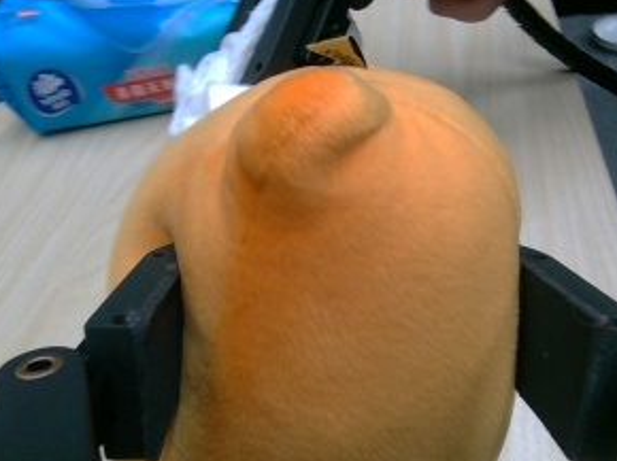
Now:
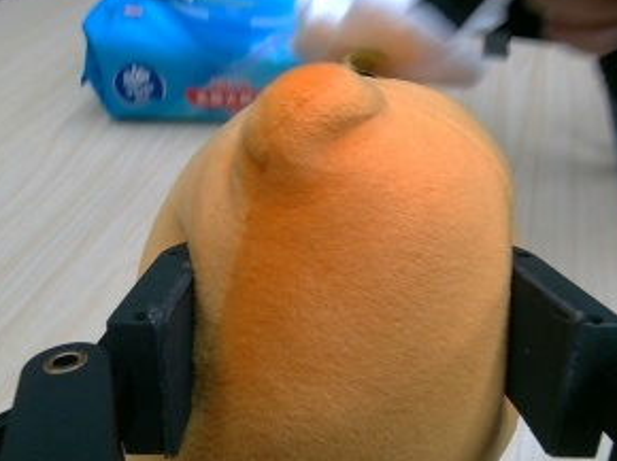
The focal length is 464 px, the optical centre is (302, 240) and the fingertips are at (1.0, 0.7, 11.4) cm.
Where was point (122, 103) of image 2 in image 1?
[42, 116]
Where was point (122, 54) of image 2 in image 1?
[28, 64]
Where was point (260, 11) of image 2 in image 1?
out of view
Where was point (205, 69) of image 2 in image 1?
[118, 61]
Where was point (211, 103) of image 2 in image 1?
[134, 95]
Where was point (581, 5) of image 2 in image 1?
out of view
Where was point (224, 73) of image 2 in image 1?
[138, 60]
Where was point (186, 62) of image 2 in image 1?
[97, 59]
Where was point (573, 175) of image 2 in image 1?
[529, 99]
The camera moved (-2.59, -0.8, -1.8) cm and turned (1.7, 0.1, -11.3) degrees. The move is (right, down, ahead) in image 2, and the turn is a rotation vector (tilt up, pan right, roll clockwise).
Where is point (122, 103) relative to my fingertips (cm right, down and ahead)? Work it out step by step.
In image 1: (42, 116)
Lens distortion: small
Corrected for the turn = (42, 116) rotated by (-1.7, -0.1, 11.3) degrees = (71, 82)
Parallax in x = 71 − 122 = -51 px
Pixels from centre = 71 − 302 = -231 px
Depth = (focal length × move right − pixels from centre × move ahead) / parallax = (464 × (-2.59) − (-231) × (-1.8)) / (-51) = (-1201.76 − 415.8) / (-51) = -1617.56 / (-51) = 31.7 cm
Right of the camera = (x − centre x) × depth / focal length = (122 − 302) × 31.7 / 464 = -12.3 cm
Down from the camera = (y − centre y) × depth / focal length = (103 − 240) × 31.7 / 464 = -9.4 cm
Offset = (right, down, depth) − fingertips = (-12.3, -9.4, 31.7) − (1.0, 0.7, 11.4) = (-13.3, -10.1, 20.3) cm
Between the fingers? no
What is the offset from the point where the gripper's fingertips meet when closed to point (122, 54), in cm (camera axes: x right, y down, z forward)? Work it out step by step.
In image 1: (28, 64)
Lens distortion: small
Corrected for the turn = (28, 64) rotated by (-1.7, -0.1, 11.3) degrees = (68, 30)
Parallax in x = 68 − 122 = -54 px
Pixels from centre = 68 − 302 = -234 px
Depth = (focal length × move right − pixels from centre × move ahead) / parallax = (464 × (-2.59) − (-234) × (-1.8)) / (-54) = (-1201.76 − 421.2) / (-54) = -1622.96 / (-54) = 30.1 cm
Right of the camera ≈ -11.7 cm
Down from the camera ≈ -12.2 cm
Offset = (right, down, depth) − fingertips = (-11.7, -12.2, 30.1) − (1.0, 0.7, 11.4) = (-12.7, -12.9, 18.7) cm
Between the fingers? no
